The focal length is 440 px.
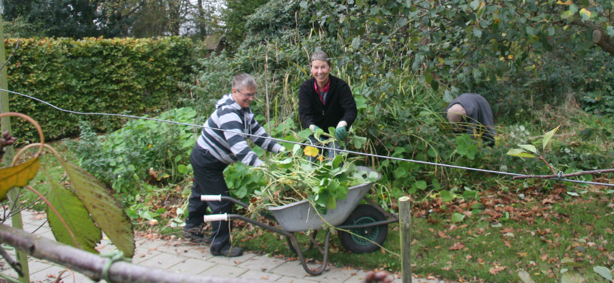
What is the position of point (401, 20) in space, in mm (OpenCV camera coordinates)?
(712, -914, 3295)

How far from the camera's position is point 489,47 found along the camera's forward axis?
3.62m

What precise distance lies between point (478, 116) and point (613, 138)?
6.49 feet

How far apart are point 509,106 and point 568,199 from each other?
9.98 ft

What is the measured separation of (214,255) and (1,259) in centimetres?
181

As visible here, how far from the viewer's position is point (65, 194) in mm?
676

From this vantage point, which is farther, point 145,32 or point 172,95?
point 145,32

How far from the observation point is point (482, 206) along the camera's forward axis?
182 inches

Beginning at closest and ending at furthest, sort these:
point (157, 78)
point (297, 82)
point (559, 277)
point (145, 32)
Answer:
point (559, 277), point (297, 82), point (157, 78), point (145, 32)

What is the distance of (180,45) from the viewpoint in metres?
10.5

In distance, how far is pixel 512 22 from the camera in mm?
2939

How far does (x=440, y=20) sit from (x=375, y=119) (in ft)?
6.55

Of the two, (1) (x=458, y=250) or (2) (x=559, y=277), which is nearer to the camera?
(2) (x=559, y=277)

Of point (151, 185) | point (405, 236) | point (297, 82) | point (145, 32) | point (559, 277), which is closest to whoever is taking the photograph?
point (405, 236)

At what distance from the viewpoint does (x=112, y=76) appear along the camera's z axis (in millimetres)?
9430

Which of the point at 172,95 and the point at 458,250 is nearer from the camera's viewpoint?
the point at 458,250

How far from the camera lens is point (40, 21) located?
1644 centimetres

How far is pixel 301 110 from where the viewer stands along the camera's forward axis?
4715mm

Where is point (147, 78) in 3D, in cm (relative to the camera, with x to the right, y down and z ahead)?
(-362, -143, 994)

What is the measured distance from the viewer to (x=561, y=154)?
17.6 ft

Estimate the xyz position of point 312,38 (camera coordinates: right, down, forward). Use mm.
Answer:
(92, -1626, 6906)

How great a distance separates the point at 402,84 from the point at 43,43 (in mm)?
7079

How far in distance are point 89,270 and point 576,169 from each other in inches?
224
